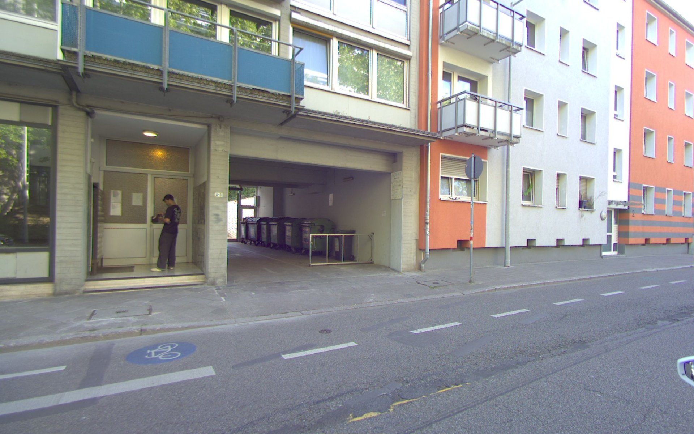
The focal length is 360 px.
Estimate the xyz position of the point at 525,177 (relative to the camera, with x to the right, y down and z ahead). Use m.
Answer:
(6.87, -1.60, 13.91)

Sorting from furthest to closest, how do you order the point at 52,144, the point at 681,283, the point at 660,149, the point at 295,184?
1. the point at 660,149
2. the point at 295,184
3. the point at 681,283
4. the point at 52,144

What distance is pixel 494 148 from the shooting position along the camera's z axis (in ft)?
39.7

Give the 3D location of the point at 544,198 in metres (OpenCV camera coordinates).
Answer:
(7.43, -0.78, 13.59)

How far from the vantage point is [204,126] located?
7.88 metres

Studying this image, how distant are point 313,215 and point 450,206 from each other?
671 cm

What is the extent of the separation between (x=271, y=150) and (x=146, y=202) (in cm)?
354

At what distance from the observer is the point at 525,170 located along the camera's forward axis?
13815 millimetres

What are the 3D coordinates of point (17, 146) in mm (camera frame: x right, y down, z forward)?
(-7811, -1648, 8381)

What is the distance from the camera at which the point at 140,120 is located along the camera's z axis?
24.6 feet

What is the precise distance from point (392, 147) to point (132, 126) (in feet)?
21.3

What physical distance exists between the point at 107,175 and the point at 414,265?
8.46 metres

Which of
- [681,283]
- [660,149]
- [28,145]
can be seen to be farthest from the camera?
[660,149]

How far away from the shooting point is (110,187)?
8.81 meters

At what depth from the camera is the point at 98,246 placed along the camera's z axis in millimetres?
8742

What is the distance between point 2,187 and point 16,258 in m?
13.6

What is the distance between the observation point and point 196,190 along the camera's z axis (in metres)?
9.85

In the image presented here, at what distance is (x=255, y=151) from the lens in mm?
8681

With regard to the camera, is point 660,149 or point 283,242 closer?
point 283,242

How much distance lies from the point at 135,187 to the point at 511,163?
11.8 m

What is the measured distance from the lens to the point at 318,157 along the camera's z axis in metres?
9.50

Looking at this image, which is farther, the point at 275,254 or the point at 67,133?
the point at 275,254

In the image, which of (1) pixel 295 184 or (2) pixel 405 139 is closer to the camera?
(2) pixel 405 139
